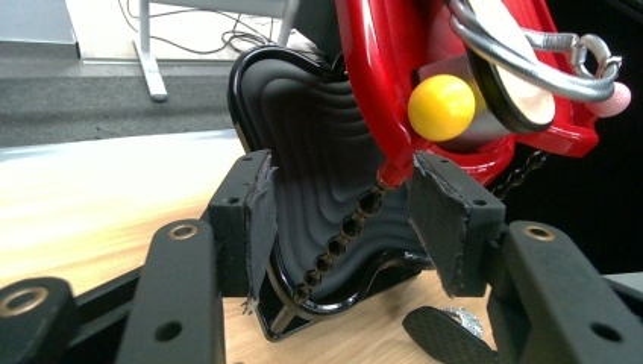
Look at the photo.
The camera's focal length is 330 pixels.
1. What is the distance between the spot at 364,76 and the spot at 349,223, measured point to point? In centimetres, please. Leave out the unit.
10.4
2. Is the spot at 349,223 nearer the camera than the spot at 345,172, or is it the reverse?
spot at 349,223
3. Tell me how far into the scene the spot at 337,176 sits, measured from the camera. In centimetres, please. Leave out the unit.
39.7
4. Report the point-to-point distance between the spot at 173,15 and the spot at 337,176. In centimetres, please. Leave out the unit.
205.1
